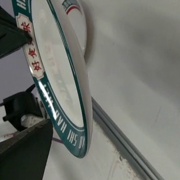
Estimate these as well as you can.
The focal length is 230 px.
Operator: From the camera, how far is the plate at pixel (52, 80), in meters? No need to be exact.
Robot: About 0.30 meters
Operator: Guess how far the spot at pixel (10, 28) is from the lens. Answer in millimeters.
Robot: About 300 millimeters
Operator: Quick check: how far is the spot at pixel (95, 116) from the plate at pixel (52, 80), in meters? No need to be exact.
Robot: About 0.26 meters
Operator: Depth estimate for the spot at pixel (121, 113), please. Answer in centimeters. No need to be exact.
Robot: About 45 centimeters
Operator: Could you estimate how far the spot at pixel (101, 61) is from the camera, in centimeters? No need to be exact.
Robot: About 51 centimeters
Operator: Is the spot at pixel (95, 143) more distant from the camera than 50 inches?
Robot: Nope
